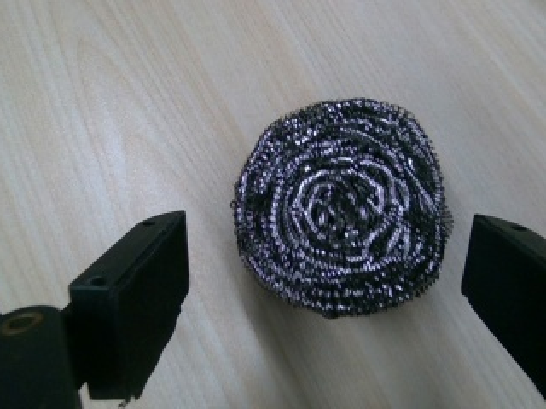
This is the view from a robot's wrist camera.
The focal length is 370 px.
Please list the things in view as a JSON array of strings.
["metal scourer", "left black gripper finger", "right black gripper finger", "pale wood-grain surface"]
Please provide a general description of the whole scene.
A round, coiled metal scourer with a dark, shiny surface rests on a pale wood-grain surface. Two black gripper fingers are visible, one at the lower left and one at the right edge of the image.
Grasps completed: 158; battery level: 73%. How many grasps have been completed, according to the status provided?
158 grasps
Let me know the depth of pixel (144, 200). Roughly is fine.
0.14 m
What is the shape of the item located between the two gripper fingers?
The item is roughly circular.
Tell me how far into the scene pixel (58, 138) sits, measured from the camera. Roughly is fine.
0.14 m
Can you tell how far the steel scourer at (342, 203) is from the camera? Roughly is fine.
0.09 m
